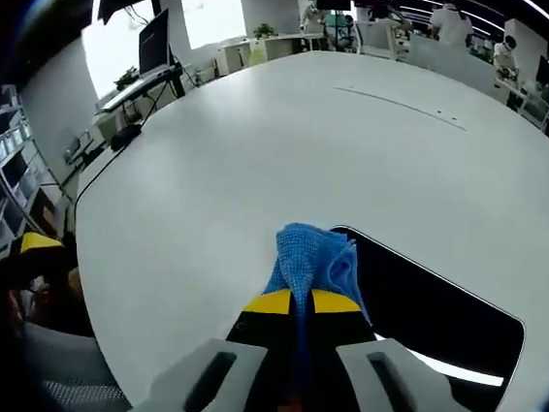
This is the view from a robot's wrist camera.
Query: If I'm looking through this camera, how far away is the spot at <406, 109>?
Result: about 293 millimetres
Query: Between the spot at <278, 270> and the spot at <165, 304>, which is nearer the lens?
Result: the spot at <278, 270>
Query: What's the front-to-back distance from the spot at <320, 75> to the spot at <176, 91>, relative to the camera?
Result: about 249 millimetres
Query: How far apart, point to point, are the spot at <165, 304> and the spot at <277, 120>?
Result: about 291 millimetres
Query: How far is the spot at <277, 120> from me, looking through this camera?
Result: about 304 millimetres
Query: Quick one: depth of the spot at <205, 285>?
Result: about 148 millimetres
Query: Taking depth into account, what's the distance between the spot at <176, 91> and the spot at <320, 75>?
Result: about 640 millimetres
